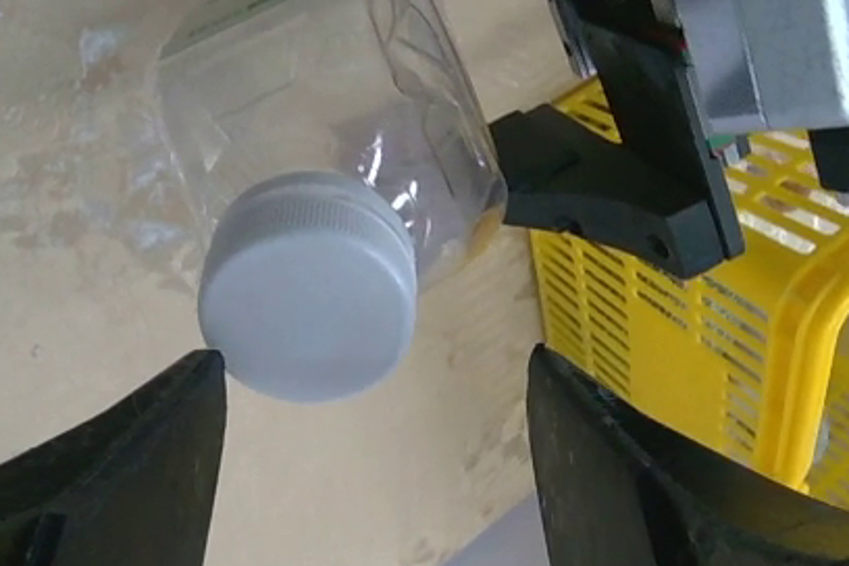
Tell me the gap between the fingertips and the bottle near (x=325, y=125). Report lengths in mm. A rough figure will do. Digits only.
65
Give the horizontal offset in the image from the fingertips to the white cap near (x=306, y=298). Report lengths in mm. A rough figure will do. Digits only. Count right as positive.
-12
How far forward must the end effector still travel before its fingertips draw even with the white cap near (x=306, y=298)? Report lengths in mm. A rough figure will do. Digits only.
9
